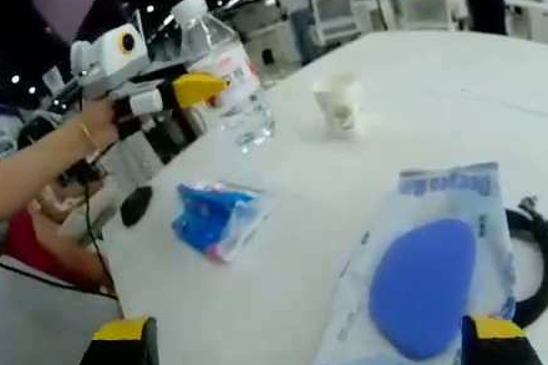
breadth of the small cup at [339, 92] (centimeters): 5.4
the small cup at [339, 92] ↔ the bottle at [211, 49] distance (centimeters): 18.0
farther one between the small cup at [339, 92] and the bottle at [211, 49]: small cup
